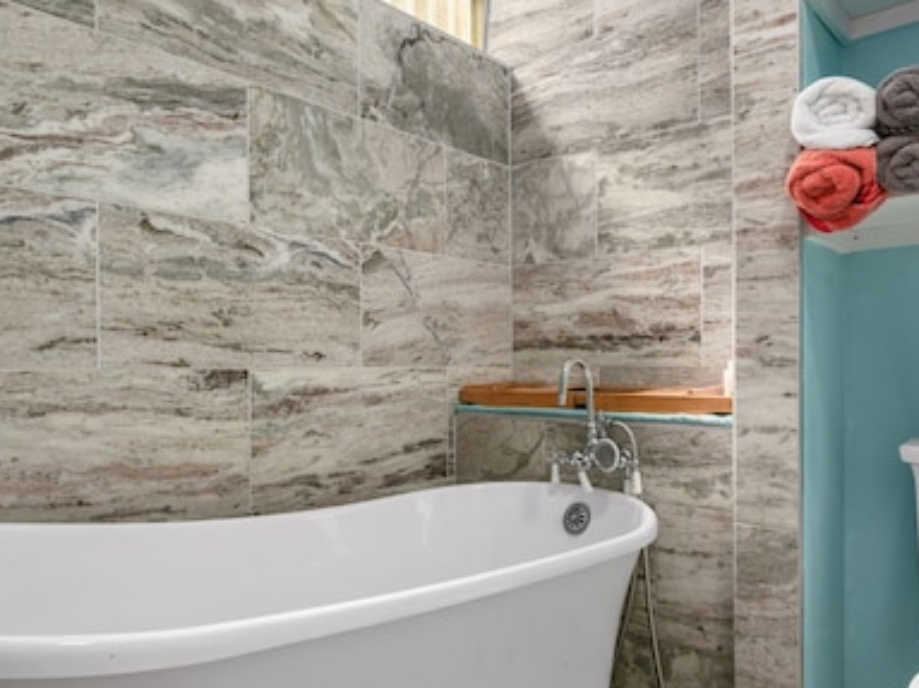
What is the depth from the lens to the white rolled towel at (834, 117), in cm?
136.4
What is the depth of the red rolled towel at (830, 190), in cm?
134.3
